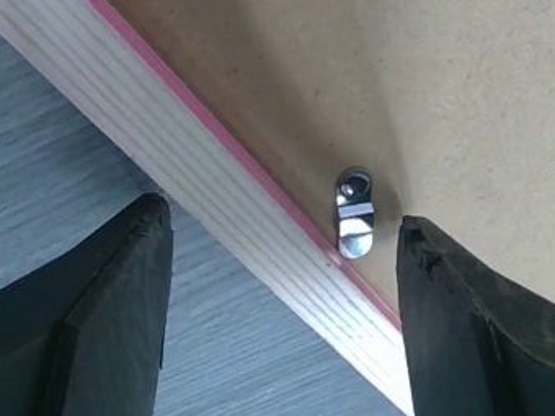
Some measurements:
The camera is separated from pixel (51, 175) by 0.148 metres.
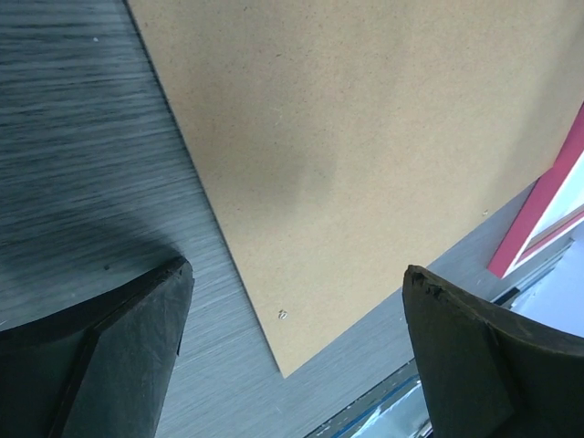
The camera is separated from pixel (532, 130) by 0.283 metres.
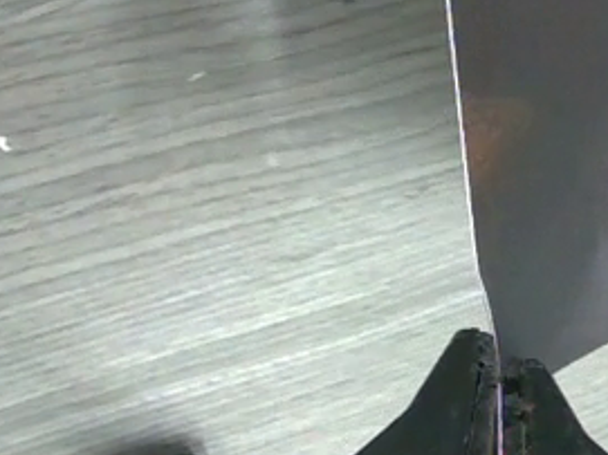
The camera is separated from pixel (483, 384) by 0.120 metres.
